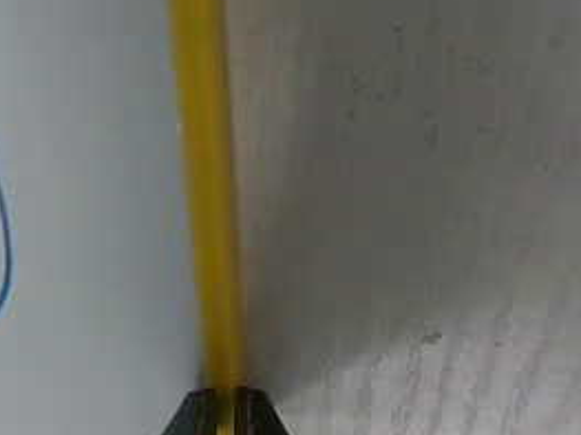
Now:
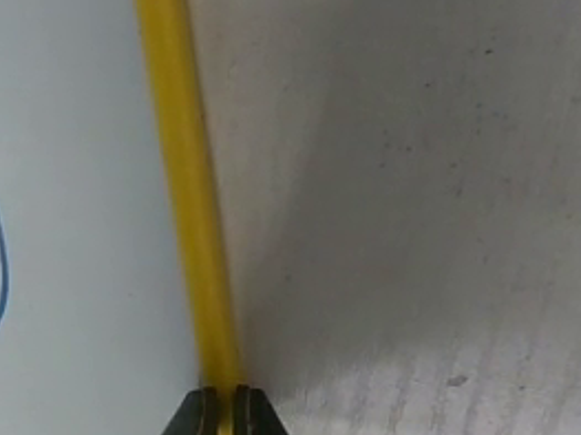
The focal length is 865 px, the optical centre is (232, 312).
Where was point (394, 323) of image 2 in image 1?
[367, 279]
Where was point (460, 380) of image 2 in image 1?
[435, 337]
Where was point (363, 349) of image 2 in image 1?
[336, 306]
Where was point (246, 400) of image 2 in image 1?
on the gripper
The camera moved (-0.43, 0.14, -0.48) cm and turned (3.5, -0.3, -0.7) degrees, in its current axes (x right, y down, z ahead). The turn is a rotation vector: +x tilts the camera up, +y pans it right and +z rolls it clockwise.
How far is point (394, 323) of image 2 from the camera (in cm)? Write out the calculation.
Same point in image 1: (367, 279)
Lens distortion: small
Corrected for the turn = (367, 279) rotated by (-3.5, 0.3, 0.7) degrees = (372, 334)
Shift in x = 372 − 394 = -22 px
Pixels from centre = 372 − 232 = 140 px
Depth = (focal length × move right − pixels from centre × move ahead) / shift = (865 × (-0.43) − 140 × (-0.48)) / (-22) = (-371.95 − (-67.2)) / (-22) = -304.75 / (-22) = 13.9 cm
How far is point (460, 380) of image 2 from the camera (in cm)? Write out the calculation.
Same point in image 1: (435, 337)
Lens distortion: small
Corrected for the turn = (435, 337) rotated by (-3.5, 0.3, 0.7) degrees = (440, 393)
Shift in x = 440 − 460 = -20 px
Pixels from centre = 440 − 232 = 208 px
Depth = (focal length × move right − pixels from centre × move ahead) / shift = (865 × (-0.43) − 208 × (-0.48)) / (-20) = (-371.95 − (-99.84)) / (-20) = -272.11 / (-20) = 13.6 cm
